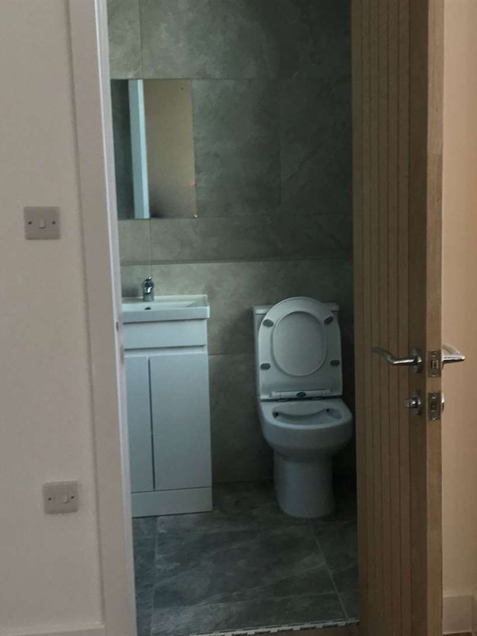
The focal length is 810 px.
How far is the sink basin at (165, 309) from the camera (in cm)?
346.5
